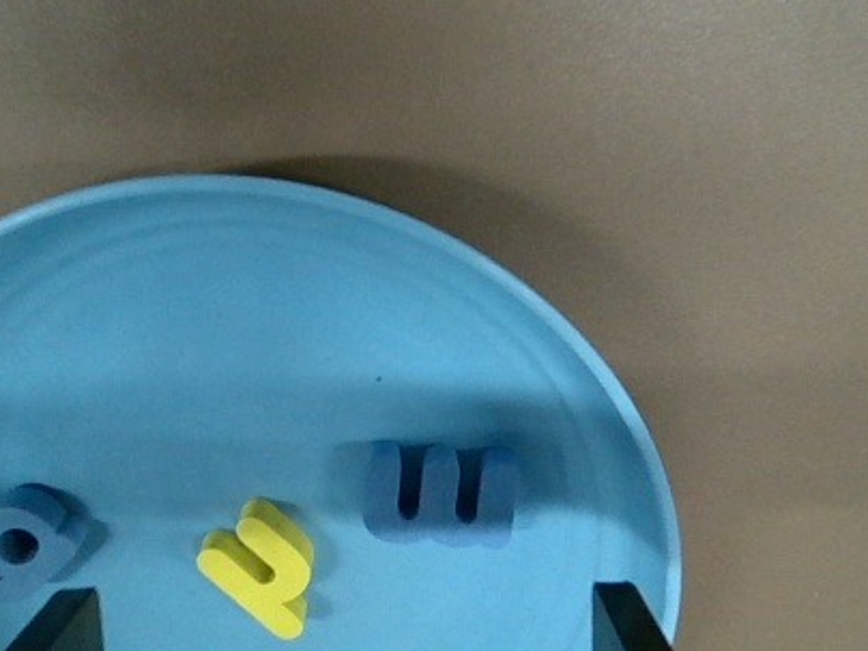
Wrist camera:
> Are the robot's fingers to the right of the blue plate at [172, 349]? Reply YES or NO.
YES.
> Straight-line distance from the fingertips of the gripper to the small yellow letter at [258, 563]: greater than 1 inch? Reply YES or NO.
YES.
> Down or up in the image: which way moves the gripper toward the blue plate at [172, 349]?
Up.
